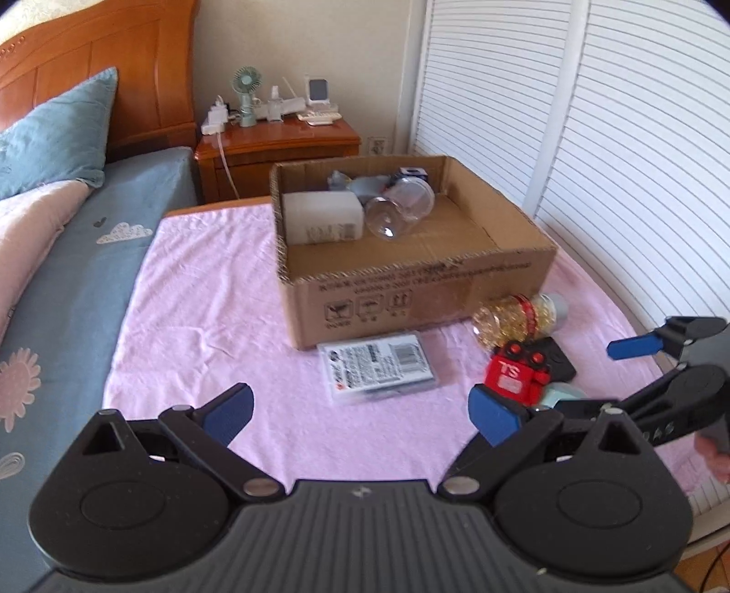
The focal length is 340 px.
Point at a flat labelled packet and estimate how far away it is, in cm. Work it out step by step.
Pixel: (379, 367)
Edges: (324, 375), (428, 361)
Apparent size = √((428 − 324)² + (375 − 361)²) = 105 px
Real size ≈ 8.4 cm
Depth = focal length × real size ÷ apparent size = 340 × 8.4 ÷ 105 = 27.2 cm
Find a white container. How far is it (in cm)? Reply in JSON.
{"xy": [322, 217], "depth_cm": 34.6}
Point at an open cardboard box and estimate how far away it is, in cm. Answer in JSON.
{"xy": [424, 292], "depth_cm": 27.1}
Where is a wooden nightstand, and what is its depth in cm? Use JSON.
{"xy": [278, 151], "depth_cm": 86.7}
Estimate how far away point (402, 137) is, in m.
1.326
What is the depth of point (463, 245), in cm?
37.5
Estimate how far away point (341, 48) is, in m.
1.009
